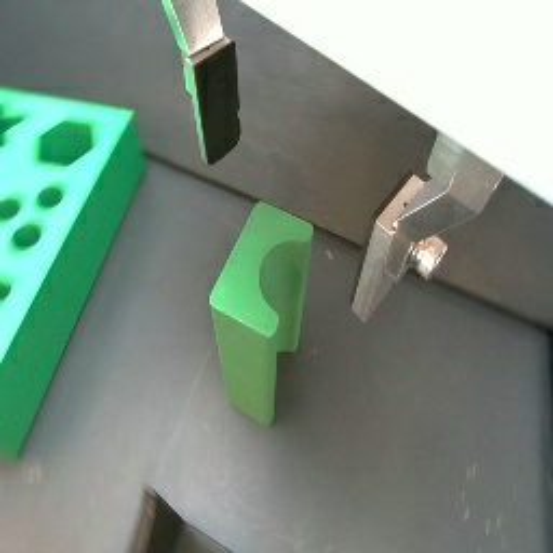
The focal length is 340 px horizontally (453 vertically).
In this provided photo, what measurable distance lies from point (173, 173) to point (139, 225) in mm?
60

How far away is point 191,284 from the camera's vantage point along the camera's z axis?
291 mm

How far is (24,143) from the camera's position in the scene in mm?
293

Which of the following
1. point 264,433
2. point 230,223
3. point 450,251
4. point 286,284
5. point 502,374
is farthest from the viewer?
point 230,223

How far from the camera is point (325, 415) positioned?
0.796 ft

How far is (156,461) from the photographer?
0.23 m

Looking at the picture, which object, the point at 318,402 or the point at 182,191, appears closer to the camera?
the point at 318,402

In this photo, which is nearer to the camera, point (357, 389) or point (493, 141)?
point (493, 141)

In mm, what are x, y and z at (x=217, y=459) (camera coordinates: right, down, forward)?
(-36, 93, 228)

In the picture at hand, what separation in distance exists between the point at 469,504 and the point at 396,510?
0.05 metres

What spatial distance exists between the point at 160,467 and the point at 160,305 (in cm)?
9.8

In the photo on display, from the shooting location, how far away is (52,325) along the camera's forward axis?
0.24 m

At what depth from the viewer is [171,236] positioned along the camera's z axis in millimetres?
314

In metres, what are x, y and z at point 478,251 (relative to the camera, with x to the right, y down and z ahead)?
(0.172, -0.015, 0.276)

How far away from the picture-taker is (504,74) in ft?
0.20

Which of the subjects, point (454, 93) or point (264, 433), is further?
point (264, 433)

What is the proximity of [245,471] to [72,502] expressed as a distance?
11.2cm

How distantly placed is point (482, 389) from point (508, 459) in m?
0.04

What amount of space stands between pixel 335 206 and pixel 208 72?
0.19 meters

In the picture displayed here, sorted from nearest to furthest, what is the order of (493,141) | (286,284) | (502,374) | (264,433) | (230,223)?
(493,141) < (286,284) < (264,433) < (502,374) < (230,223)

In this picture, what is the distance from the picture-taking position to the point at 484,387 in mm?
254

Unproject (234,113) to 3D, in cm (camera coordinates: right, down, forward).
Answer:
(-1.6, -5.6, 15.4)

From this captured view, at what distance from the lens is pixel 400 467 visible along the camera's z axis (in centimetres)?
22.8
